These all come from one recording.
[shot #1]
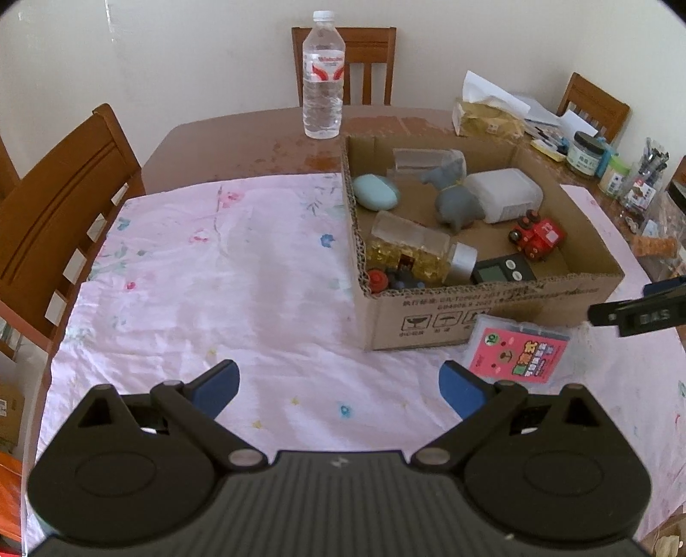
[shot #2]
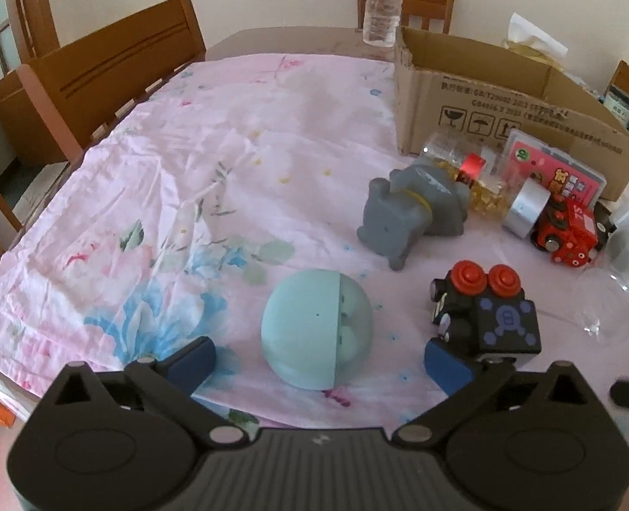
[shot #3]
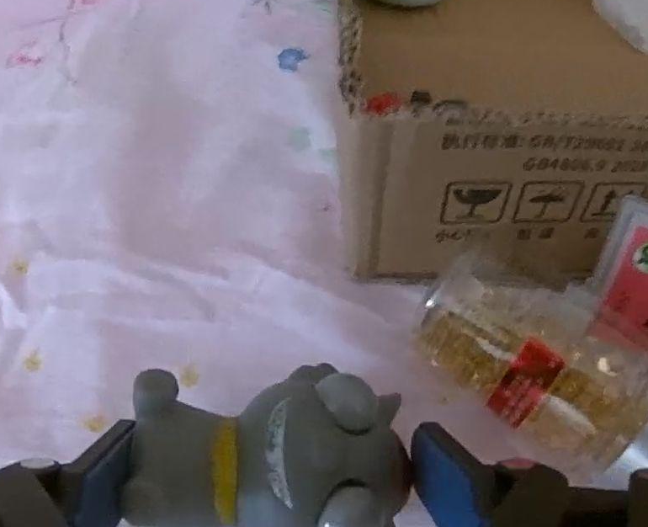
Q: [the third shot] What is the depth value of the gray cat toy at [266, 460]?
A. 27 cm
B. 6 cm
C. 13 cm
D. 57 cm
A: C.
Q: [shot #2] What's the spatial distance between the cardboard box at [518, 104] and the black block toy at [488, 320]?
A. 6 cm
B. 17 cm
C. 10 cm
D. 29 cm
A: B.
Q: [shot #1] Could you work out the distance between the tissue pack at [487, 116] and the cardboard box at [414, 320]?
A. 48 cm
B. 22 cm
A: A.
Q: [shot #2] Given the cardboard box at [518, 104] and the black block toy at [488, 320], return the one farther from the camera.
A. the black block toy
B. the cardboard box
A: B.
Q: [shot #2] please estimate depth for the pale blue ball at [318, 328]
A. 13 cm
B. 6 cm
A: A.
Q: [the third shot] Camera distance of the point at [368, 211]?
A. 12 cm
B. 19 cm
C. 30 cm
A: B.
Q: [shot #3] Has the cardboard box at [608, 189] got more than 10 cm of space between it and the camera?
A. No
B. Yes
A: B.
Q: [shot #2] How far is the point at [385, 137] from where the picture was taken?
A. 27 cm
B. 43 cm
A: A.
